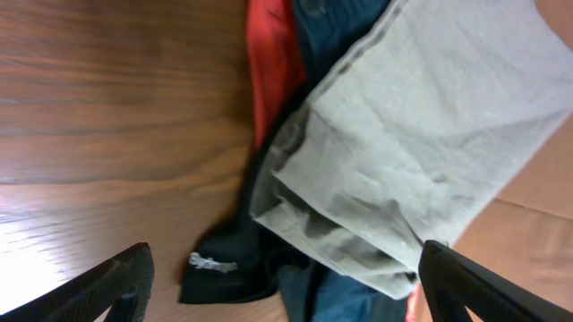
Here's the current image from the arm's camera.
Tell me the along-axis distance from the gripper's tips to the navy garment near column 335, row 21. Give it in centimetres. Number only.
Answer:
13.6
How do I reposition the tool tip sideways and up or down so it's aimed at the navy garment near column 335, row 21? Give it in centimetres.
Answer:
right 3.2 / up 7.5
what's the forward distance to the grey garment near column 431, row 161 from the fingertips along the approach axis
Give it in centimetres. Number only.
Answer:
14.6
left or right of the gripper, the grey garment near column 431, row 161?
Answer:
right
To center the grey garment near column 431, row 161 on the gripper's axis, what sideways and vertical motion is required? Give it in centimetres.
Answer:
right 12.1 / down 2.9
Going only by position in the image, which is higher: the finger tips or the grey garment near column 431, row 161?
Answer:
the grey garment near column 431, row 161
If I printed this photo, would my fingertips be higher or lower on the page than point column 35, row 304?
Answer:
higher
